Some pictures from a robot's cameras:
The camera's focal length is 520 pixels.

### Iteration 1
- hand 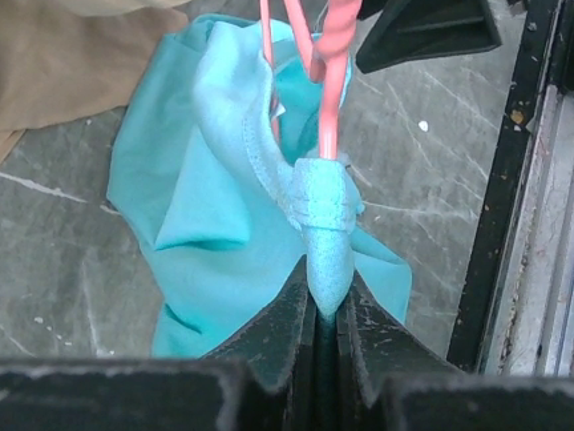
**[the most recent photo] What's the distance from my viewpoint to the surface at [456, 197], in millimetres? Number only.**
465


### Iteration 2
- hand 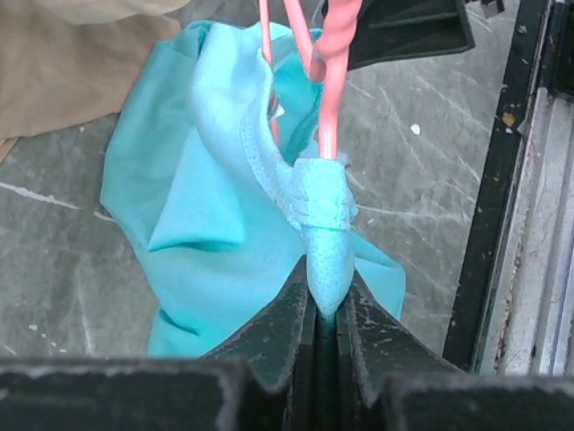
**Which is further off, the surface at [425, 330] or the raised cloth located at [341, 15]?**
surface at [425, 330]

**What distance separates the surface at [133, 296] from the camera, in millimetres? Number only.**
439

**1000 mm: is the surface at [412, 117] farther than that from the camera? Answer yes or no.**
No.

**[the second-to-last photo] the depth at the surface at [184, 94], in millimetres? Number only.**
433

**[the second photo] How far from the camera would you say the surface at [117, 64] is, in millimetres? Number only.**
490

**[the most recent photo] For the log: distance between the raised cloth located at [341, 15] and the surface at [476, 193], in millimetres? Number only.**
410

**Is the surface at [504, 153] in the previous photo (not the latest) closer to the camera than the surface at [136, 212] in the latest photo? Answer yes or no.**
No.

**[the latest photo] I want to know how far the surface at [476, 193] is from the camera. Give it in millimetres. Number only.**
471

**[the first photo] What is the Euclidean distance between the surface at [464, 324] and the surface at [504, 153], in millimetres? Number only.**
174

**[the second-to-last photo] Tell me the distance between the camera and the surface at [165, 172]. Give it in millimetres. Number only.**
412

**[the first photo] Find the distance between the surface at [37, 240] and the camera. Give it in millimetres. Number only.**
448

